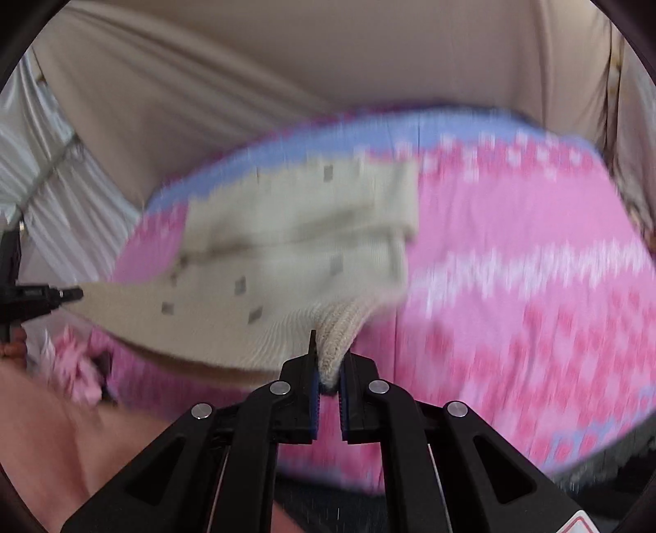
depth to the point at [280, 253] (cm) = 41.4
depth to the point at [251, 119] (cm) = 63.0
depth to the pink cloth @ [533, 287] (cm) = 27.0
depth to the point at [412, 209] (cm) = 38.5
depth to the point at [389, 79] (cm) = 45.3
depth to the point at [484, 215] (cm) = 34.7
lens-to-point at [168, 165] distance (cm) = 76.1
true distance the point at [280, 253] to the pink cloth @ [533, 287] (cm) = 39.6
